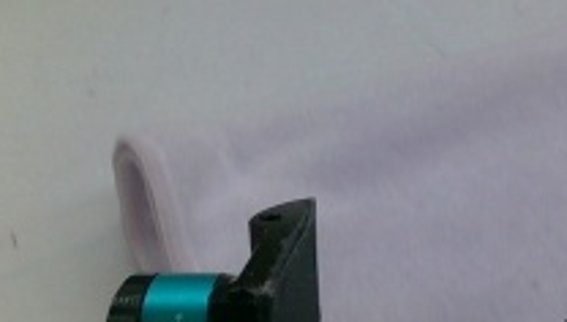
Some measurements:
From the camera, how far is the cloth at column 453, row 165? (Unit: m) Answer: About 0.22 metres
From the camera, how far is the spot at pixel column 361, row 274? (Unit: m) Answer: About 0.18 metres
From the camera, how far is the spot at pixel column 1, row 47? (Unit: m) Answer: About 0.26 metres
From the camera, how far is the spot at pixel column 200, row 154? (Unit: m) Answer: About 0.21 metres
From the camera, how far is the spot at pixel column 211, row 317? (Unit: m) Answer: About 0.08 metres
From the camera, how far is the spot at pixel column 113, row 165? (Unit: m) Answer: About 0.21 metres
What is the depth separation between the spot at pixel column 64, row 203 and the spot at pixel column 110, row 110, the farther of the two? (Unit: m) Answer: About 0.03 metres
What is the distance between the cloth at column 453, row 165 and the spot at pixel column 113, row 165, measured point to point? (Unit: m) Answer: About 0.12 metres
